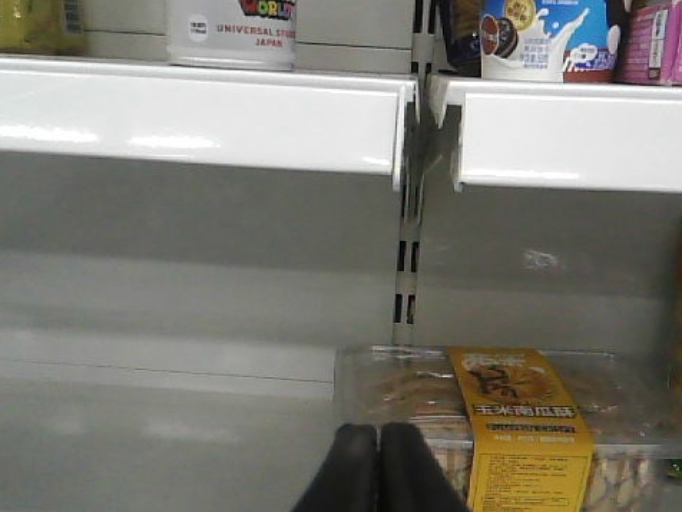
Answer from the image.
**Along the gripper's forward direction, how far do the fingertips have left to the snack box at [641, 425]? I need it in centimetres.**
It's 30.0 centimetres.

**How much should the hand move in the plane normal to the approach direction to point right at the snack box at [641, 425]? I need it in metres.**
The gripper should go 0.173 metres right and 0.172 metres down.

